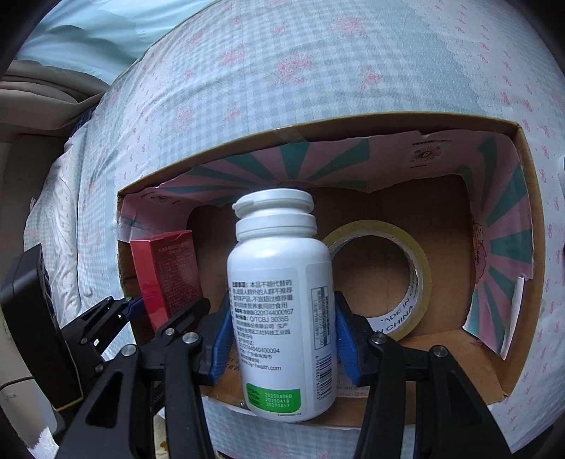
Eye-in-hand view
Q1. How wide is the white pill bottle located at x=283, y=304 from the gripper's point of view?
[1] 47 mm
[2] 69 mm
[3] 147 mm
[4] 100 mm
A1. 1

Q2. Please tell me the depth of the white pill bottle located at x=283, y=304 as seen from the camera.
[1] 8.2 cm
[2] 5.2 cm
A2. 1

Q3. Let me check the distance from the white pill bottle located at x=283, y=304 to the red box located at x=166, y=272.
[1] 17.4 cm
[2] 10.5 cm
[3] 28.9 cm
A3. 2

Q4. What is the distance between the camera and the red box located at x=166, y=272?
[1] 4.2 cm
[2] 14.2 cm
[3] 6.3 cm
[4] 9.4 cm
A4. 2

